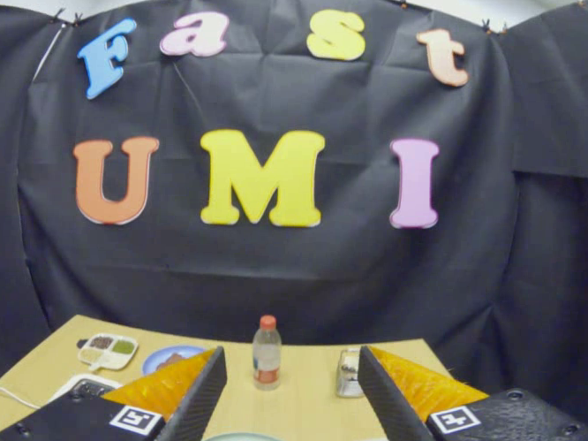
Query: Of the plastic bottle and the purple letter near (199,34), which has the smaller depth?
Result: the plastic bottle
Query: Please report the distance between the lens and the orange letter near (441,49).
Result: 28.0 in
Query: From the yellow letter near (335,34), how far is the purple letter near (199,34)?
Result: 18.0 in
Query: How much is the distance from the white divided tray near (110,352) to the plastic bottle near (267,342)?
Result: 17.9 in
